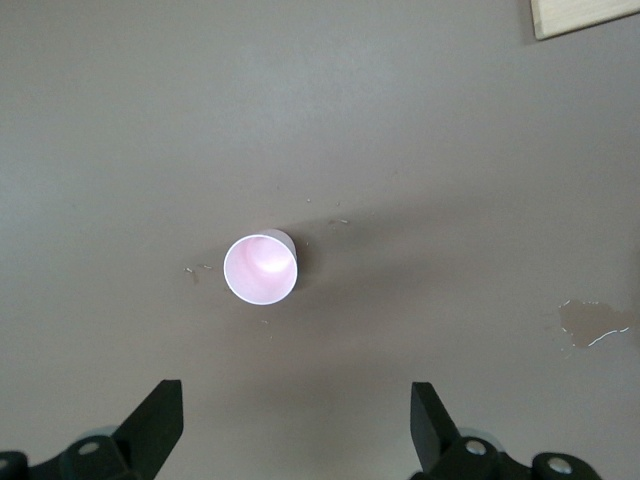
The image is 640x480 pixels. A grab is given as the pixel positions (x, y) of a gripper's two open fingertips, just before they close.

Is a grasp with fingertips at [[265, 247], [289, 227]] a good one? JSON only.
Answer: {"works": true}

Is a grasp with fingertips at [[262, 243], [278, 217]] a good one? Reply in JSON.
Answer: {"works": true}

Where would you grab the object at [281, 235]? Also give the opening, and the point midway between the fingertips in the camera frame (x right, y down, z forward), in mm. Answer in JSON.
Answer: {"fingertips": [[278, 250], [291, 232]], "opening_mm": 27, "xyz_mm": [-43, -3, 440]}

